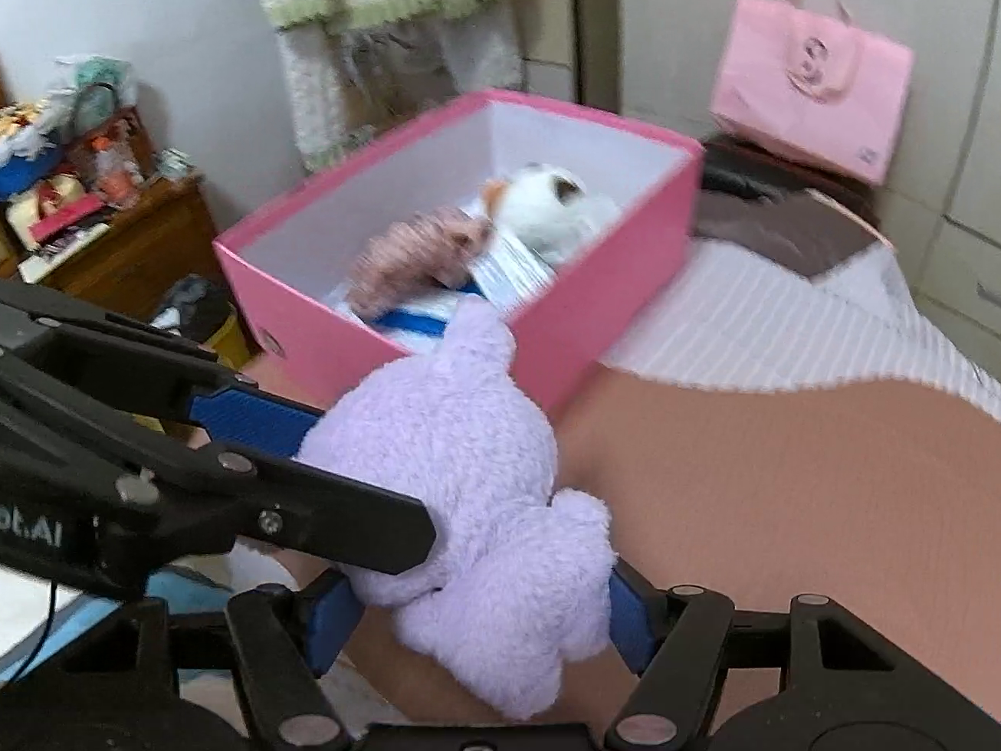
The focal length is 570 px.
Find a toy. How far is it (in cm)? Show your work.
Pixel: (460, 477)
Opposite edges: (380, 368), (559, 692)
Size in the image = √((559 − 380)² + (692 − 368)²) = 370 px
Actual size ≈ 9.2 cm
Distance = focal length × actual size / size in the image = 570 × 9.2 / 370 = 14.2 cm
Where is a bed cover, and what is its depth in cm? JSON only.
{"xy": [812, 508], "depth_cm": 29.6}
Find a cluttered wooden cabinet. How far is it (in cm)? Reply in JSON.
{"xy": [115, 237], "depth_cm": 99.1}
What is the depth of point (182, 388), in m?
0.151
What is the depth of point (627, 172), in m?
0.413
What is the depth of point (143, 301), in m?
1.112
